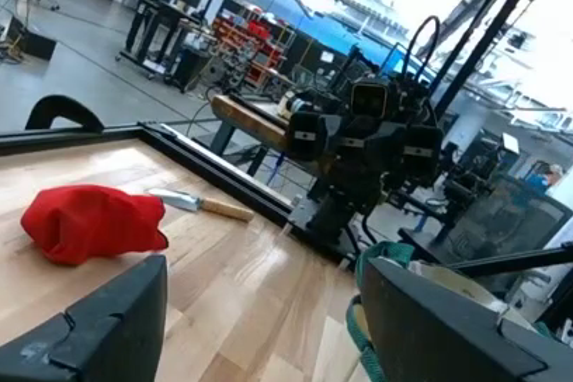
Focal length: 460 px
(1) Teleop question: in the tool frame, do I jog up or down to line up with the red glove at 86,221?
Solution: Down
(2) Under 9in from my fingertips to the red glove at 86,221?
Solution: No
